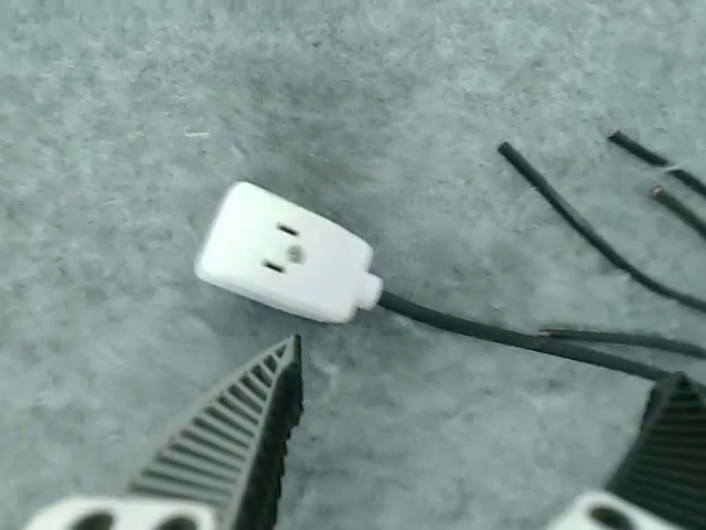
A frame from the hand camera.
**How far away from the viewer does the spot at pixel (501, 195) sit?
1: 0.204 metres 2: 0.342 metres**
1

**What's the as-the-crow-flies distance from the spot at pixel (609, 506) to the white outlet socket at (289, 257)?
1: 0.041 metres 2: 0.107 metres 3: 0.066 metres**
2

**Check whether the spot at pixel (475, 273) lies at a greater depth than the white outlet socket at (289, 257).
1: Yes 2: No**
1

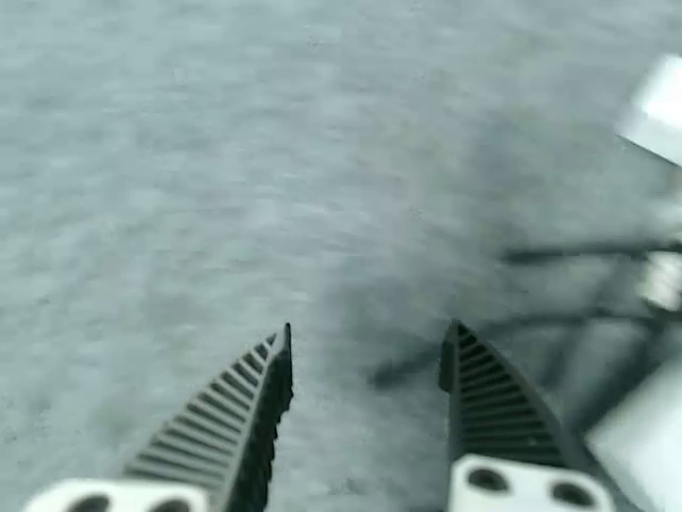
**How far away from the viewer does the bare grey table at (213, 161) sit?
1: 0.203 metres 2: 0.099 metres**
1

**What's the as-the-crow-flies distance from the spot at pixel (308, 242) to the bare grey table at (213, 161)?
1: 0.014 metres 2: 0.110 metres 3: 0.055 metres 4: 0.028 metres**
3

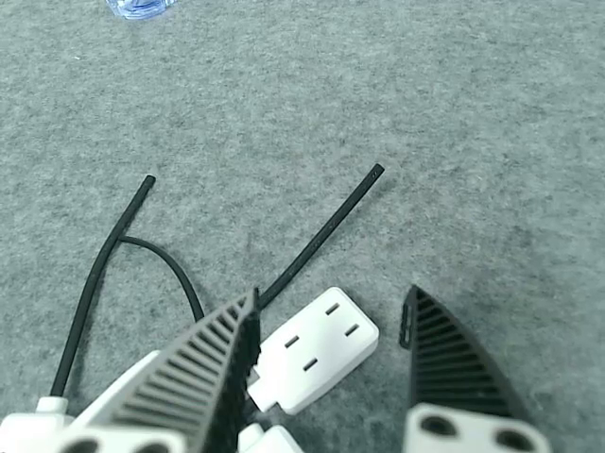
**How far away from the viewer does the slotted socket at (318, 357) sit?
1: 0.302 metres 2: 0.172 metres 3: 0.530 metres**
2

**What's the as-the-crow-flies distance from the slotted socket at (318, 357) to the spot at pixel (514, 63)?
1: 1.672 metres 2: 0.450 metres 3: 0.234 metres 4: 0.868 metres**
3

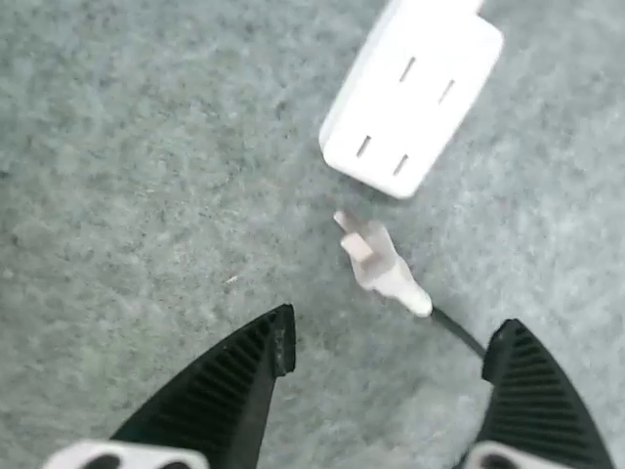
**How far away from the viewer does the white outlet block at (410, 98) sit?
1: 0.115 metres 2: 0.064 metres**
1

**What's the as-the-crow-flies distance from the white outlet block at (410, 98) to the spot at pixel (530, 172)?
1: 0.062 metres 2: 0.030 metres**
1

